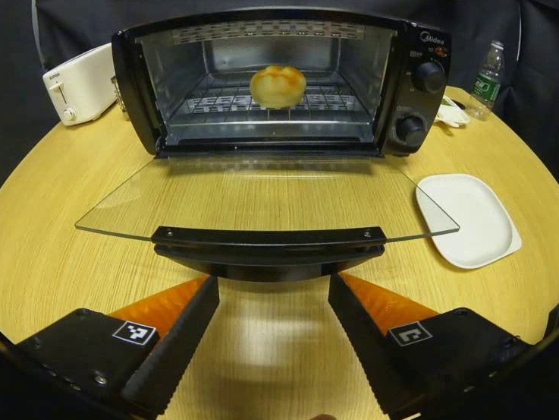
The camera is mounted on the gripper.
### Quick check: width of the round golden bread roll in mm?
I'd say 63 mm.

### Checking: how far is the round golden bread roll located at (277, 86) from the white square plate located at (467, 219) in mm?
About 263 mm apart.

